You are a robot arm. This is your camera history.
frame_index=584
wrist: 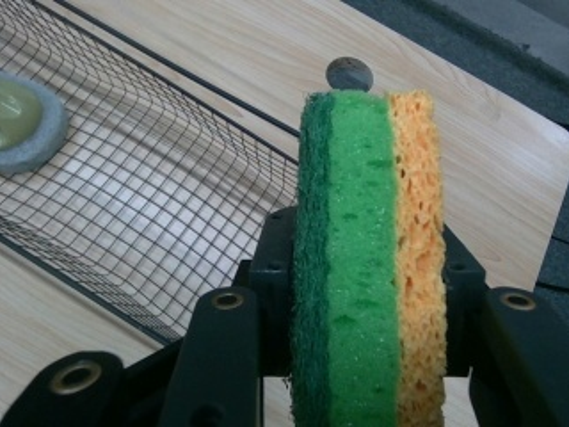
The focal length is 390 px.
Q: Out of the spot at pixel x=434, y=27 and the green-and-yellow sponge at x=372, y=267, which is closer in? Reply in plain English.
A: The nearer to the camera, of the spot at pixel x=434, y=27 and the green-and-yellow sponge at x=372, y=267, is the green-and-yellow sponge at x=372, y=267.
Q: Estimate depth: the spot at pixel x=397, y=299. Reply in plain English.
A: The distance from the camera to the spot at pixel x=397, y=299 is 6.5 centimeters.
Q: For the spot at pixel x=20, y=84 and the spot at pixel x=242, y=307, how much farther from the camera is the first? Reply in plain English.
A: The depth of the spot at pixel x=20, y=84 exceeds that of the spot at pixel x=242, y=307 by 26.0 centimeters.
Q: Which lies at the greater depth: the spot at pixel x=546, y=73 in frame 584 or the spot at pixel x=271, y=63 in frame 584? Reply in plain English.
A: Ranking the spot at pixel x=546, y=73 in frame 584 and the spot at pixel x=271, y=63 in frame 584 by depth, the farther comes out as the spot at pixel x=546, y=73 in frame 584.
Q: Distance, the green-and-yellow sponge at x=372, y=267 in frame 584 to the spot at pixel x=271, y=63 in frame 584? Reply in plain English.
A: The Euclidean distance from the green-and-yellow sponge at x=372, y=267 in frame 584 to the spot at pixel x=271, y=63 in frame 584 measures 36.1 centimeters.
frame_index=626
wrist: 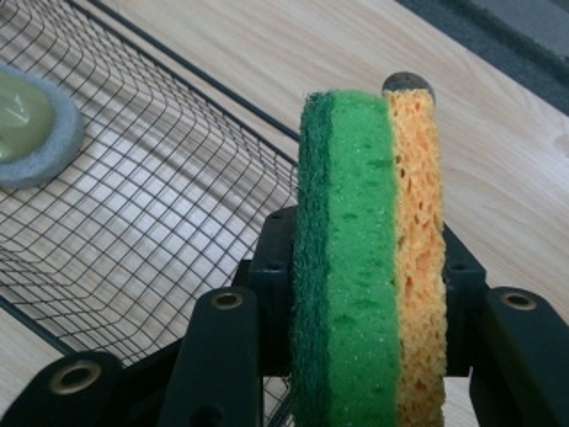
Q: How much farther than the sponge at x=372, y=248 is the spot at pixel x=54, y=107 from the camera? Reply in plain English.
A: The offset in depth of the spot at pixel x=54, y=107 relative to the sponge at x=372, y=248 is 21.3 centimeters.
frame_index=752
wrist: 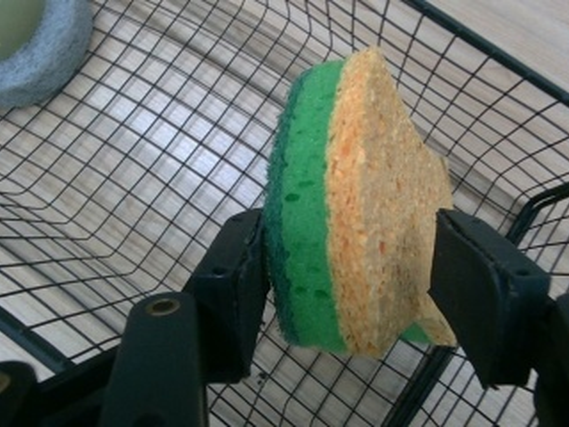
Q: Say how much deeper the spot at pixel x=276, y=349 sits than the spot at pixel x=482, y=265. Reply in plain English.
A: Relative to the camera, the spot at pixel x=276, y=349 is deeper than the spot at pixel x=482, y=265 by 10.4 centimeters.
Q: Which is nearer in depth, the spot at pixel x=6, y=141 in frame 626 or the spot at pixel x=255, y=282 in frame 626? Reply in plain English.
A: The nearer to the camera, of the spot at pixel x=6, y=141 in frame 626 and the spot at pixel x=255, y=282 in frame 626, is the spot at pixel x=255, y=282 in frame 626.
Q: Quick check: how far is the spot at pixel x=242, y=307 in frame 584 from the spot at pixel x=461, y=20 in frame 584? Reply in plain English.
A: The segment joining the spot at pixel x=242, y=307 in frame 584 and the spot at pixel x=461, y=20 in frame 584 has a length of 142.2 centimeters.
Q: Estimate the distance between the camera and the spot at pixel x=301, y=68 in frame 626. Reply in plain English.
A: The range from the camera to the spot at pixel x=301, y=68 in frame 626 is 33.3 centimeters.
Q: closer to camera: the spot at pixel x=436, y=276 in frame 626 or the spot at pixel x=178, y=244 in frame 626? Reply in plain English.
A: Out of the spot at pixel x=436, y=276 in frame 626 and the spot at pixel x=178, y=244 in frame 626, closest to the camera is the spot at pixel x=436, y=276 in frame 626.
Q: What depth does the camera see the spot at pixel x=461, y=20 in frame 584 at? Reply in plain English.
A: The spot at pixel x=461, y=20 in frame 584 is at a depth of 119.9 centimeters.
